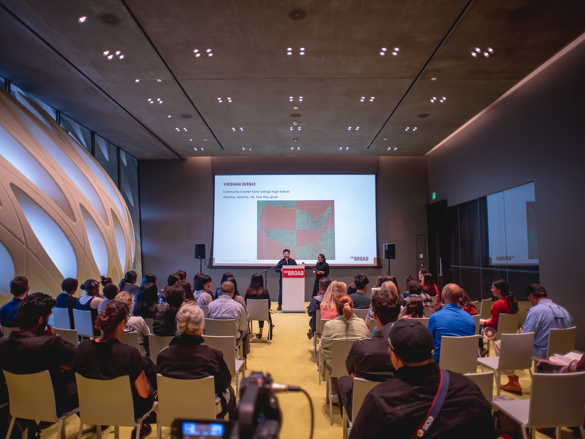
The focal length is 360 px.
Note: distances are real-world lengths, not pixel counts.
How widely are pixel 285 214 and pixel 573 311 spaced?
699 cm

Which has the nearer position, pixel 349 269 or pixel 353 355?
pixel 353 355

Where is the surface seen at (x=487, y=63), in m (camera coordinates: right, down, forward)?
(3.09, -2.46, 5.73)

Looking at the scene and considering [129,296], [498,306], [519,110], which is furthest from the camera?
[519,110]

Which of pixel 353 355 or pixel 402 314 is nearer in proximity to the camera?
pixel 353 355

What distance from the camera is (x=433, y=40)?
5071 mm

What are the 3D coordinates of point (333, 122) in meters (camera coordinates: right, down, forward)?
(0.92, -2.21, 8.20)

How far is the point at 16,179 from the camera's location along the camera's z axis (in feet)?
17.5

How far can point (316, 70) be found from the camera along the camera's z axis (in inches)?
231

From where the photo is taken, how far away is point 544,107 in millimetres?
6216

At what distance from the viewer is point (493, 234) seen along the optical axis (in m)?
7.79

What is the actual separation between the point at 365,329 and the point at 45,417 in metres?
2.49

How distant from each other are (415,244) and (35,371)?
1036 cm

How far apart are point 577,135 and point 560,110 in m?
0.59

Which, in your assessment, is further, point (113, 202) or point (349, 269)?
point (349, 269)

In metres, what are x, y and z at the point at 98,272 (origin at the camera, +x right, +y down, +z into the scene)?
(-3.76, 1.03, 6.86)

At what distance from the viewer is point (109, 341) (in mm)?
2255

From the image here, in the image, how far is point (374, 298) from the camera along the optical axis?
277 cm

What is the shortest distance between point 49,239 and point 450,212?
944 cm

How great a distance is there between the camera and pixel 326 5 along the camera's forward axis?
14.2 ft

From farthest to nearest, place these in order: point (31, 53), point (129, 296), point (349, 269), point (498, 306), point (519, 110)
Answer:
point (349, 269) > point (519, 110) > point (31, 53) > point (498, 306) > point (129, 296)

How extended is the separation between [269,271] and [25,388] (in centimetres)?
844

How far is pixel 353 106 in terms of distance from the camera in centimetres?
732
